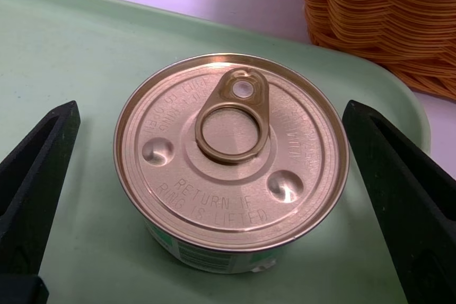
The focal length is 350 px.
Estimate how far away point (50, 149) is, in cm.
10.2
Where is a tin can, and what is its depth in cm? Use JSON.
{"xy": [233, 150], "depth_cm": 9.1}
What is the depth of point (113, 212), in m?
0.133
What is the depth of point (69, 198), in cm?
13.7
